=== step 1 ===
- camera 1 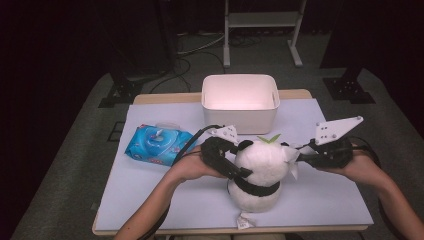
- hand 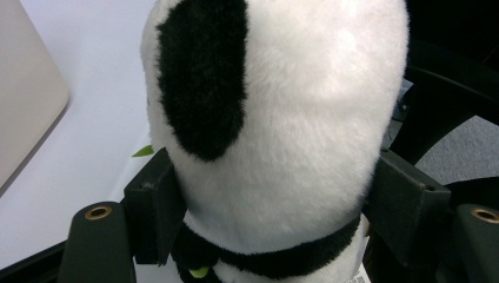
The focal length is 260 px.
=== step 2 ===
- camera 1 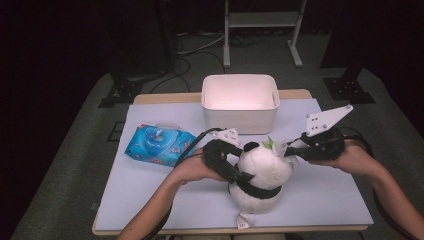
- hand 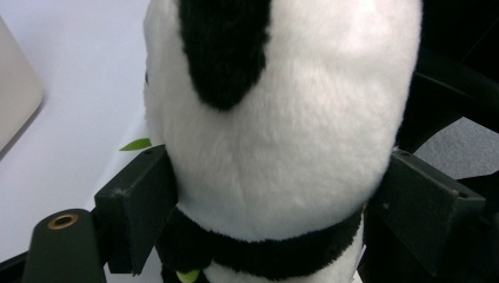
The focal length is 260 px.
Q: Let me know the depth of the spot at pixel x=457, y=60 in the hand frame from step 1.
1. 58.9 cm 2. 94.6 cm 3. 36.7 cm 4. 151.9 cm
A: 3
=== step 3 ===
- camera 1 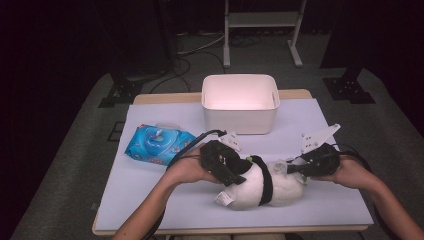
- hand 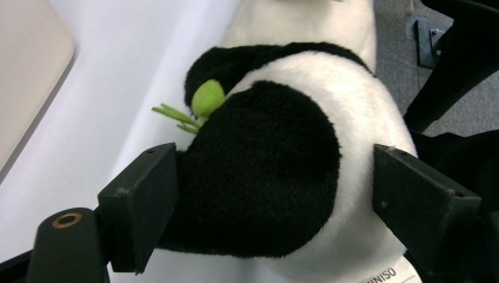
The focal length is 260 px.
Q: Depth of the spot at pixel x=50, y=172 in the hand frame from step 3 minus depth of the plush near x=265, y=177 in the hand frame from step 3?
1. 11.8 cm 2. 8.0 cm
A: 1
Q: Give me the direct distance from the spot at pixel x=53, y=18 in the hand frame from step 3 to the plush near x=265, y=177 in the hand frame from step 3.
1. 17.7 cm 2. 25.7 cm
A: 2
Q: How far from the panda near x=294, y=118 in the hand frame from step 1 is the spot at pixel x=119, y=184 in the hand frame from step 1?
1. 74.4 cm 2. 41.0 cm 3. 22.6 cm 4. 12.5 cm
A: 3
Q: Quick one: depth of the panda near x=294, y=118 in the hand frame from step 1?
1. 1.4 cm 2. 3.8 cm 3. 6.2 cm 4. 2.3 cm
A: 3
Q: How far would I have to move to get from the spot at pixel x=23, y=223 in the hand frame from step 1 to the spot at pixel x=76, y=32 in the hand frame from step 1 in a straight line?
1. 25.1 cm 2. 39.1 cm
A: 1
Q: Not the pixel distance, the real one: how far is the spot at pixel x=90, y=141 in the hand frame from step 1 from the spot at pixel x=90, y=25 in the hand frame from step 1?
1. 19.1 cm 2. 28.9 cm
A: 1
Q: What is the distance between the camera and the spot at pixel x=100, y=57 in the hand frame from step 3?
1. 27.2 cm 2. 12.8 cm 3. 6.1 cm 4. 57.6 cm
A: 1
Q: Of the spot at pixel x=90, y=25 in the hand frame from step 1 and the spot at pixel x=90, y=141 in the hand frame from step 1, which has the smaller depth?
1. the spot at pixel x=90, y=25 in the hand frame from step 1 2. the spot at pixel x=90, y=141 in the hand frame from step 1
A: 2
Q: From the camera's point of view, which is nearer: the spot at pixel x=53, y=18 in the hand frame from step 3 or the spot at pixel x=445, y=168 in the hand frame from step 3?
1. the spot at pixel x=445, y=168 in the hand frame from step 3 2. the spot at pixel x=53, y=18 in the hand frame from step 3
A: 2
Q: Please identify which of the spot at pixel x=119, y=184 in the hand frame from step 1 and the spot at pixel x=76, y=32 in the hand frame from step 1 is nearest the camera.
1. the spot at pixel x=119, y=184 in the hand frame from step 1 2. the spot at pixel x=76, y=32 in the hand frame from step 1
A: 1
